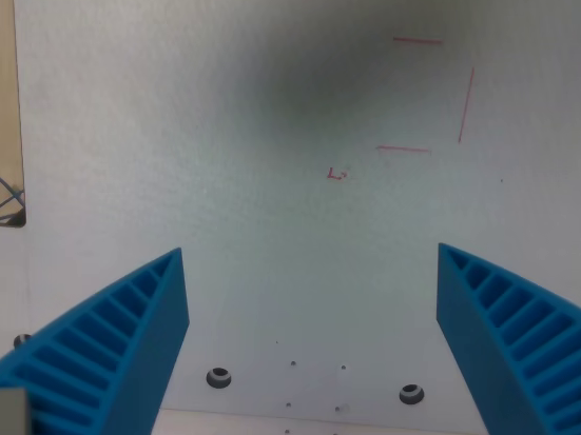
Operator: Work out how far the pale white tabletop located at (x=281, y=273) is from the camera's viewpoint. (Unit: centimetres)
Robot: 43 centimeters.
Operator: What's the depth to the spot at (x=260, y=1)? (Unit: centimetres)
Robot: 36 centimeters.
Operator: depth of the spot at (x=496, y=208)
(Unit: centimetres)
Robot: 41 centimeters.
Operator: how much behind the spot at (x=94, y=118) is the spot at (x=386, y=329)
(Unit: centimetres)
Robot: 6 centimeters.
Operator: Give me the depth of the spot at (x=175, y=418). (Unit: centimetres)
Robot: 48 centimeters.
